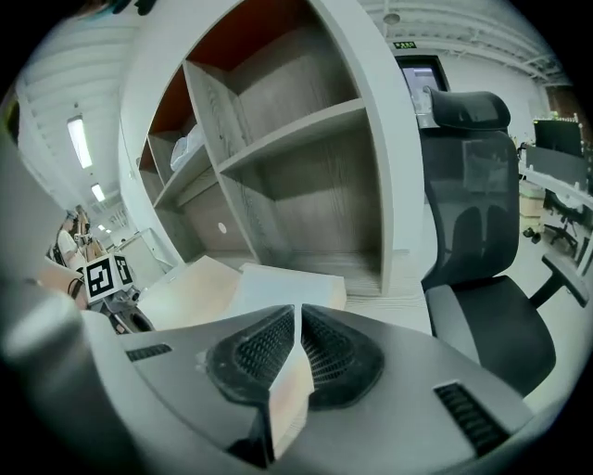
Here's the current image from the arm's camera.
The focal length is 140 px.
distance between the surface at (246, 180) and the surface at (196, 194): 36 cm
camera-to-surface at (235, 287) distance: 35 cm
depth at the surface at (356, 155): 23 cm
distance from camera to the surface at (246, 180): 28 cm
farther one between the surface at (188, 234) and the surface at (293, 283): The surface at (188, 234)
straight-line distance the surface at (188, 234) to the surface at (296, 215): 66 cm
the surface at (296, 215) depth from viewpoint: 37 cm
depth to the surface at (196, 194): 49 cm
